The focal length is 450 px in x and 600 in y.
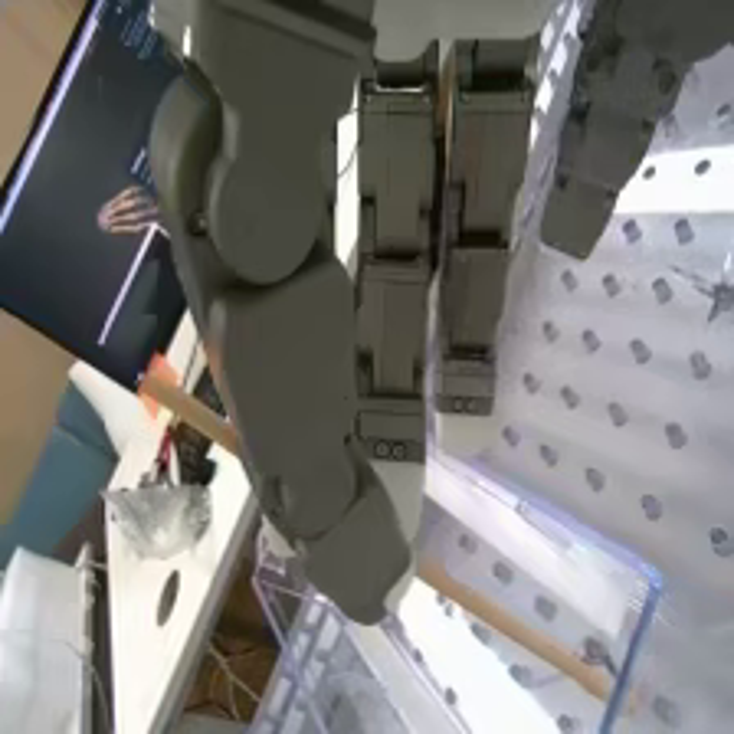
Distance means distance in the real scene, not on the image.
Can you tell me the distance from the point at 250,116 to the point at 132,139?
2.912 ft

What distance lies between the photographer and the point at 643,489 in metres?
0.191

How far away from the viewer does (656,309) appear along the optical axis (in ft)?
0.697

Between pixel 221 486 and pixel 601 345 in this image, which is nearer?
pixel 601 345

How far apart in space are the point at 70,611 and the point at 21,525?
158.1cm

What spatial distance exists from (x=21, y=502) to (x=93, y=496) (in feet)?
1.002

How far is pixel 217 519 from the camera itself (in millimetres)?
608

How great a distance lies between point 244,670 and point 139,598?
0.945 m

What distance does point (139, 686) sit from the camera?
0.607 metres

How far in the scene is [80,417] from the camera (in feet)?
7.094

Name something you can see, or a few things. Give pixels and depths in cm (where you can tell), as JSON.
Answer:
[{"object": "desk", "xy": [181, 575], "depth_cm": 63.5}, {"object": "chopstick", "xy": [509, 624]}, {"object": "clear container", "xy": [565, 522]}]

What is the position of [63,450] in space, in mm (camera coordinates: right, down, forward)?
(-1461, 305, 2114)

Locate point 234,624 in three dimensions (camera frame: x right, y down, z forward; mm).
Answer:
(-457, 649, 1485)

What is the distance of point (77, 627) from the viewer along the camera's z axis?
0.919 meters

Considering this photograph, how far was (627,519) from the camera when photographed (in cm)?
19.2

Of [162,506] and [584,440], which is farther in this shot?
[162,506]

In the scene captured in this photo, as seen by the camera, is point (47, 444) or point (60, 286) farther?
point (47, 444)

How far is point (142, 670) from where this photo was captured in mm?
620
